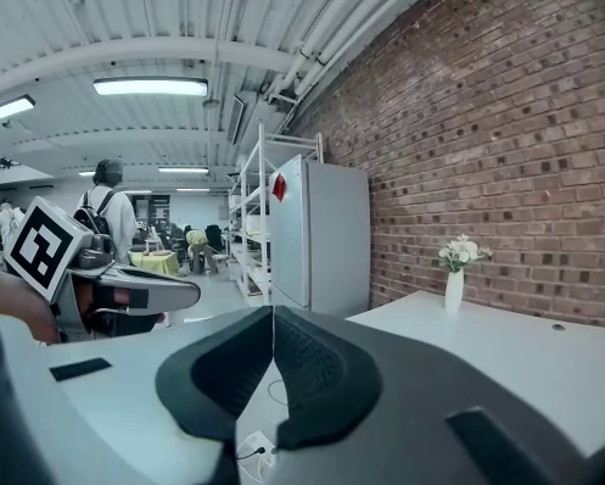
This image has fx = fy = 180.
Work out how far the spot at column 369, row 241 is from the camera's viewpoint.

Looks like 1261 millimeters.

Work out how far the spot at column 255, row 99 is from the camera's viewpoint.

Looks like 1820 millimeters.

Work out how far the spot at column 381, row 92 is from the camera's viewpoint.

Looks like 1036 millimeters.

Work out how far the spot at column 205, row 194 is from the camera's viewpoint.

Looks like 3923 millimeters.

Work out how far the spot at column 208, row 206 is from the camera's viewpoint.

Looks like 3994 millimeters.

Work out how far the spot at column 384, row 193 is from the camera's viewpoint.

Looks like 1203 millimeters.

